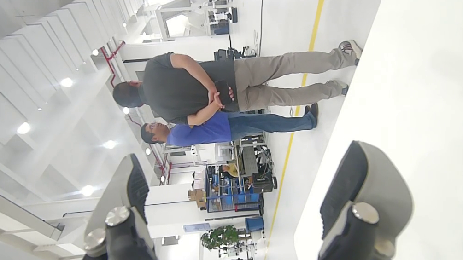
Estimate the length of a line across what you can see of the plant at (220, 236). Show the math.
True span: about 108.4 cm
Endpoints: (202, 242), (237, 231)
Span in pixels = sqrt((237 - 202)^2 + (242 - 231)^2) = 37 px
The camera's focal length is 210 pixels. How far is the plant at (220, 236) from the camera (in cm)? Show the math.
Depth = focal length * true span / span in pixels = 210 * 108.4 / 37 = 615.2 cm
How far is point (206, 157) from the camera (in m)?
6.056
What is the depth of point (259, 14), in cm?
367.0
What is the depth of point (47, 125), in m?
3.318
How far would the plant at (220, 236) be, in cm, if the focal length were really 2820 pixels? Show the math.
Depth = focal length * true span / span in pixels = 2820 * 108.4 / 37 = 8261.8 cm
